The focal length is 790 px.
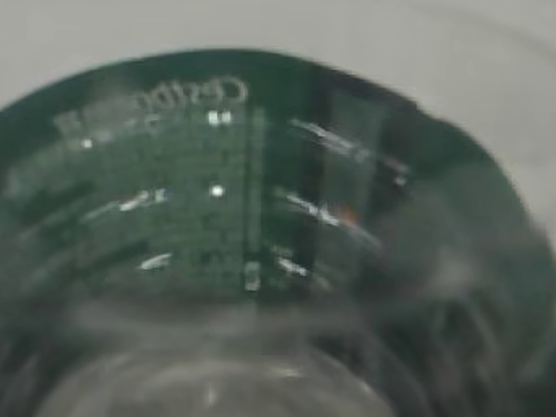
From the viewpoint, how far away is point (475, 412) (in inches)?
3.33

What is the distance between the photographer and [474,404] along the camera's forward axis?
85mm

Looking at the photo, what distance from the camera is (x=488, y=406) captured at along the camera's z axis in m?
0.083

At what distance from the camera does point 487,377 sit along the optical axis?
8.7cm
